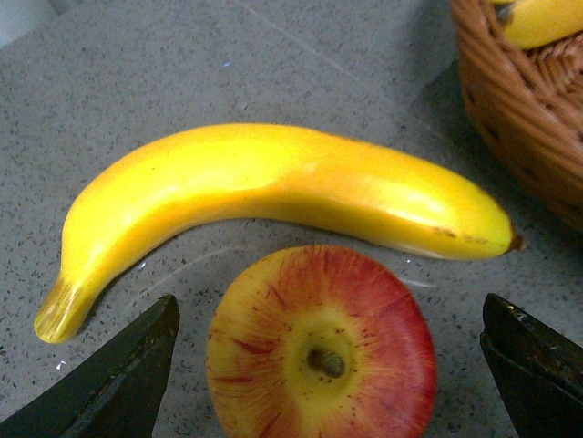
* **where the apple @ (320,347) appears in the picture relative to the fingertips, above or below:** Below.
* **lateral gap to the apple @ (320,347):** Left 0.2 centimeters.
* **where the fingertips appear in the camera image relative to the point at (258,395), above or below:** Above.
